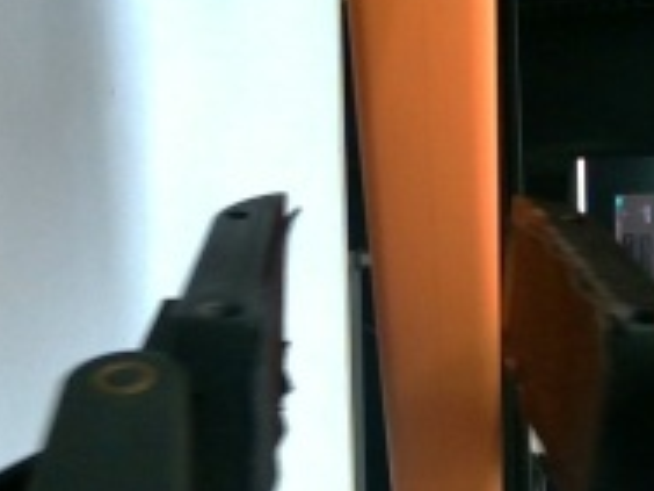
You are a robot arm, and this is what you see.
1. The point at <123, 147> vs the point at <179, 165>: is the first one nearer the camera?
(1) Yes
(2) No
1
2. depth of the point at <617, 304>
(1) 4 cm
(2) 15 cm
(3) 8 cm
3
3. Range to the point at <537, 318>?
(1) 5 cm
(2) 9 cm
2
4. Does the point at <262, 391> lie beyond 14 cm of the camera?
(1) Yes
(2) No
2
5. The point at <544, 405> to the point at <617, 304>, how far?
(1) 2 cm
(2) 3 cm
1
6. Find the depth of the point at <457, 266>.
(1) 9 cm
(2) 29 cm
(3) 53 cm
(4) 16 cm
1
